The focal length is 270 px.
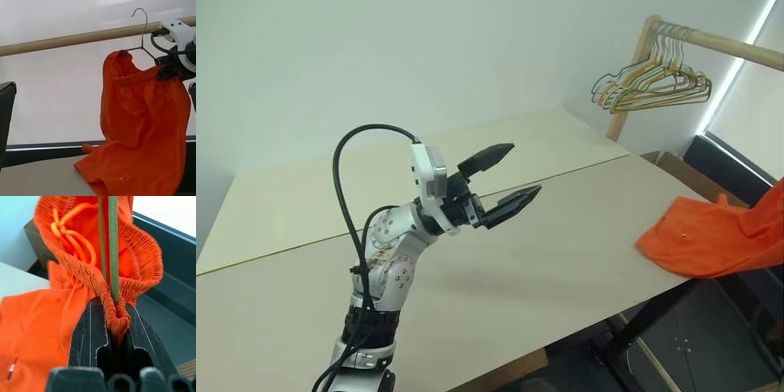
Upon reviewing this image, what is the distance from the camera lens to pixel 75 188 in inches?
22.46

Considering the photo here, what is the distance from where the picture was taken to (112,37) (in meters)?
0.676

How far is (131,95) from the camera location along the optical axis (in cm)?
57.6

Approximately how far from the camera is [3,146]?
0.285ft

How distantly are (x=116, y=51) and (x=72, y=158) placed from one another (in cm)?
30.2

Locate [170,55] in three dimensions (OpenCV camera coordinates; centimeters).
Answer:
(12.7, -7.6, 46.8)

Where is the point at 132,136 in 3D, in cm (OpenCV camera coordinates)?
(7.7, 8.5, 61.1)

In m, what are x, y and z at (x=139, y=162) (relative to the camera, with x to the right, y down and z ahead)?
(0.087, 0.138, 0.583)

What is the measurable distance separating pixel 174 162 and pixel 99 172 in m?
0.158

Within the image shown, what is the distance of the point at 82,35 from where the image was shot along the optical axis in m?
0.737

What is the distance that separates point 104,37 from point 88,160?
0.317m

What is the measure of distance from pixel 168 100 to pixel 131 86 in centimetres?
8.2

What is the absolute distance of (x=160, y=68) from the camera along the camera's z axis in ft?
1.631

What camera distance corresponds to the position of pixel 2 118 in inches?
3.33

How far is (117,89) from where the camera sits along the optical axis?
0.585m

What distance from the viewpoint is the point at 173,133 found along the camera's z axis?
55.2 centimetres
